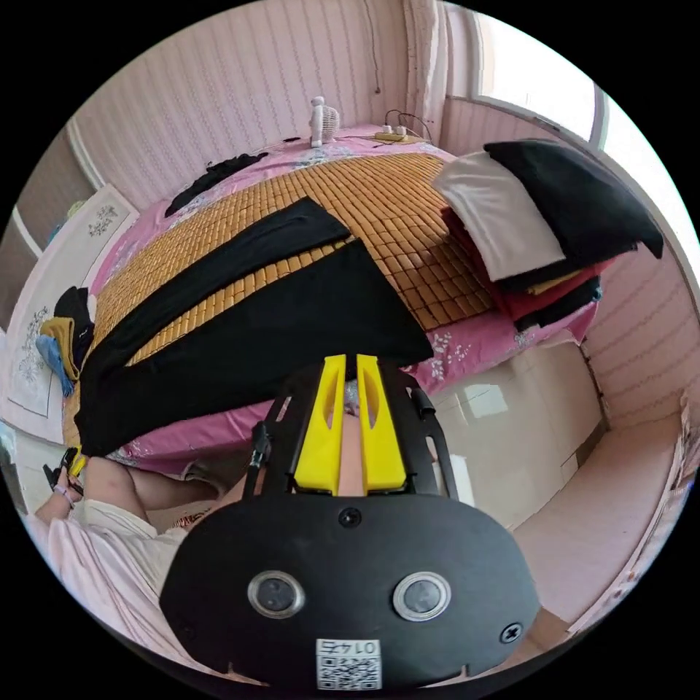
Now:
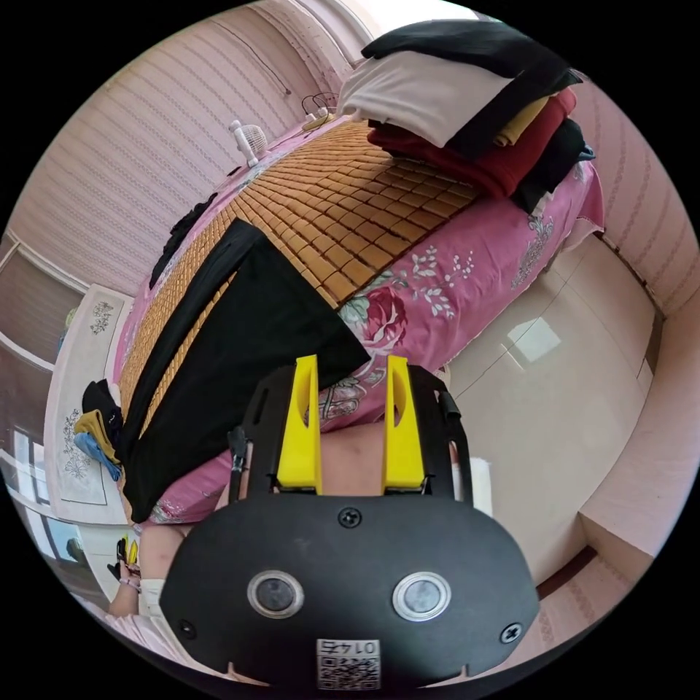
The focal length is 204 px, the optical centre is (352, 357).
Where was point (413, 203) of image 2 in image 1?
[449, 292]
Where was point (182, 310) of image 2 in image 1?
[211, 265]
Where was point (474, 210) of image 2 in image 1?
[485, 317]
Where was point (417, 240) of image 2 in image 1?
[442, 324]
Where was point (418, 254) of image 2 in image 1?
[439, 334]
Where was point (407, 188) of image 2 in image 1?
[449, 274]
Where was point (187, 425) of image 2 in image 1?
[200, 384]
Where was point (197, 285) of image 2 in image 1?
[237, 246]
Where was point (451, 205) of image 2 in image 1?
[473, 308]
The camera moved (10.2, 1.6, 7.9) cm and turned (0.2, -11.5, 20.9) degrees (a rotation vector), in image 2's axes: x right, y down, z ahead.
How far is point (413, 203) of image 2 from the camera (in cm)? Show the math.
Same point in image 1: (449, 292)
Lens distortion: too large to triangulate
Depth ≈ 20.7 cm
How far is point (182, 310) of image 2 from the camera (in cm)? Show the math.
Same point in image 1: (211, 265)
Lens distortion: too large to triangulate
Depth ≈ 39.9 cm
